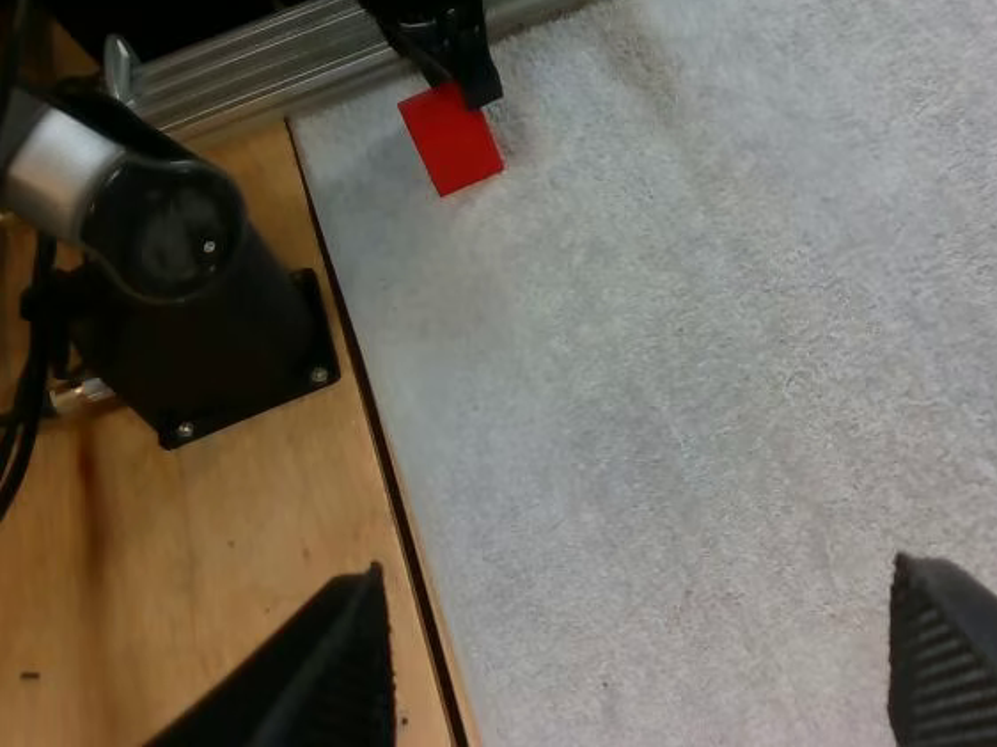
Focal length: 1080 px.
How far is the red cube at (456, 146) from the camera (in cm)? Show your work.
Actual size ≈ 5.6 cm
Opposite edges: (432, 89), (472, 184)
Size in the image = √((472 − 432)² + (184 − 89)²) = 103 px
Distance from the camera = focal length × actual size ÷ size in the image = 1080 × 5.6 ÷ 103 = 58.7 cm
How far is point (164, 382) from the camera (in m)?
0.50
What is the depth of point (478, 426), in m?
0.49
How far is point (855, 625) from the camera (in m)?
0.41
